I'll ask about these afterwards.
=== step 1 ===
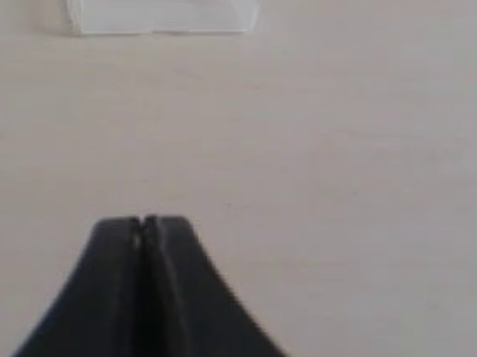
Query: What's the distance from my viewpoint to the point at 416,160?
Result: The depth is 434 mm.
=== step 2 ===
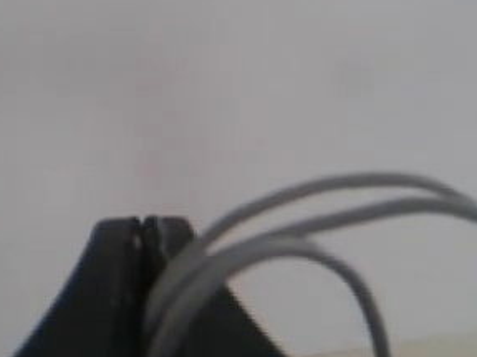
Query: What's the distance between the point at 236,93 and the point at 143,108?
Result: It's about 80 mm.
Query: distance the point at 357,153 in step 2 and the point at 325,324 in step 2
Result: Straight line: 184 mm.
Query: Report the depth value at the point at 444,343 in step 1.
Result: Maybe 352 mm.
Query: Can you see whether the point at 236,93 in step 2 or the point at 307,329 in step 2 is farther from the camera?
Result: That's the point at 307,329 in step 2.
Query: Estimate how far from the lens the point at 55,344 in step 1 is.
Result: The camera is 83 mm from the point at 55,344 in step 1.
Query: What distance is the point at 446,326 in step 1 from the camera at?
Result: Around 359 mm.
